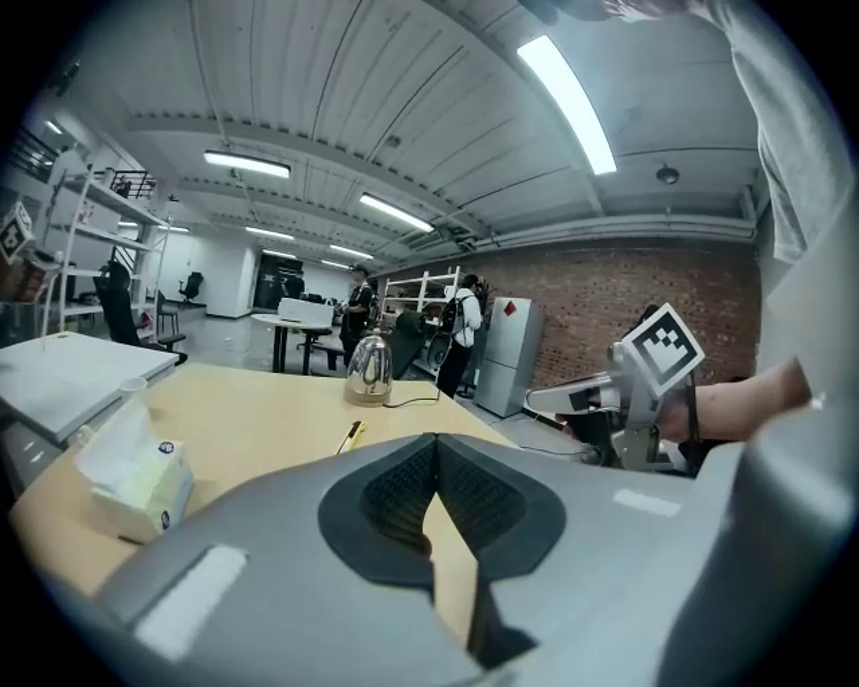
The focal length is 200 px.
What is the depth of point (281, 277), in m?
4.68
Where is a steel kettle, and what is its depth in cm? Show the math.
Pixel: (371, 372)
Edges: (348, 366), (391, 366)
Size in pixels = 391 − 348 = 43 px
Actual size ≈ 13.5 cm
Distance from the camera = focal length × actual size / size in pixels = 200 × 13.5 / 43 = 62.8 cm
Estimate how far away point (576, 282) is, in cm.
231.7
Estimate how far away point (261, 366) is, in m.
2.42
